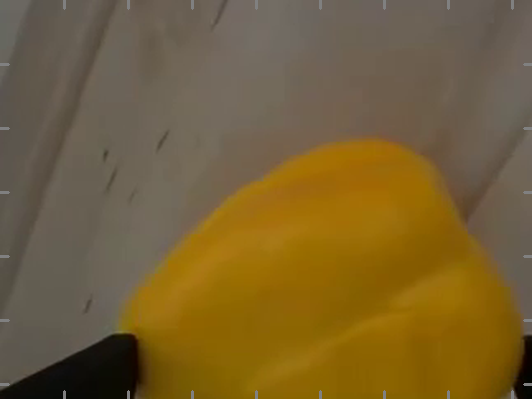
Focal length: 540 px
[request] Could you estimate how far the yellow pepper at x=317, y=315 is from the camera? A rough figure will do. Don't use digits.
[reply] Four inches
